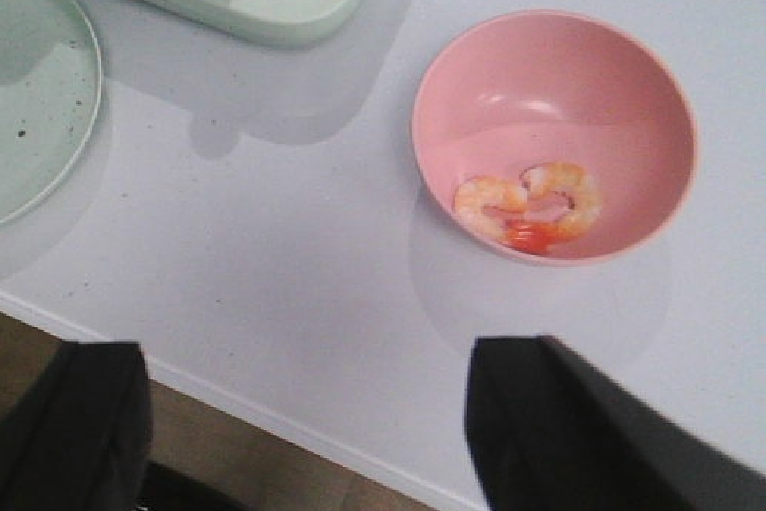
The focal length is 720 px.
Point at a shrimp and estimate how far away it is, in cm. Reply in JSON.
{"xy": [487, 196], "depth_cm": 38.4}
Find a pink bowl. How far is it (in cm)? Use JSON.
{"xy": [533, 88], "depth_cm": 40.1}
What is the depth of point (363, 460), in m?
0.36
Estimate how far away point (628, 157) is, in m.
0.38
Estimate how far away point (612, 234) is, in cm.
35.7
